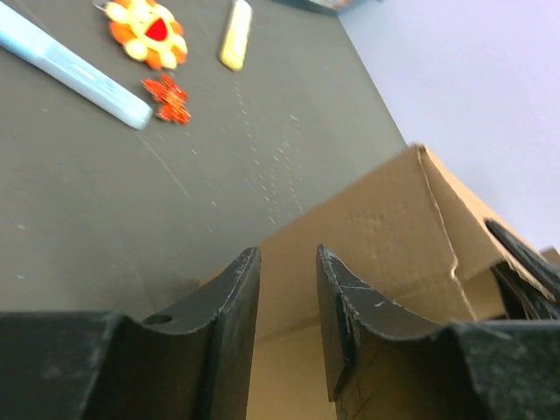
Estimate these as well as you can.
Compute the distance between the fingertips and the cardboard at (405, 227). Answer in a sentence. -> The cardboard at (405, 227) is 51 mm away.
Compute the distance between the fingertips and the light blue marker at (22, 38). Answer in a sentence. -> The light blue marker at (22, 38) is 213 mm away.
